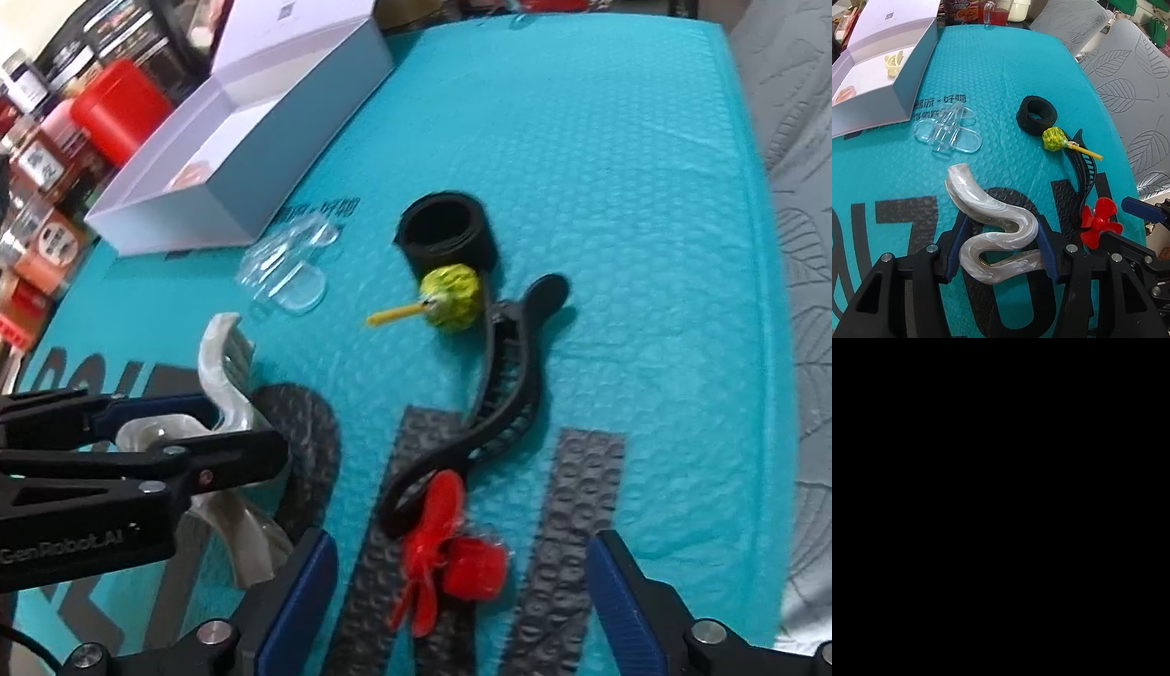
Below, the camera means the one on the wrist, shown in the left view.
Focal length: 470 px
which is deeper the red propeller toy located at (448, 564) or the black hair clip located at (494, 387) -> The farther one is the black hair clip.
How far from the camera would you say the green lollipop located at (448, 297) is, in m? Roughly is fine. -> About 0.18 m from the camera.
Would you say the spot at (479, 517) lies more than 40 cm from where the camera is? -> No
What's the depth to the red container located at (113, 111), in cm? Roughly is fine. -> It's 43 cm away.
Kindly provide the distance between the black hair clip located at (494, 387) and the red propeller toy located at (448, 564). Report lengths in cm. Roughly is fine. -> Estimated: 7 cm.
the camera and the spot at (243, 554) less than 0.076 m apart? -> No
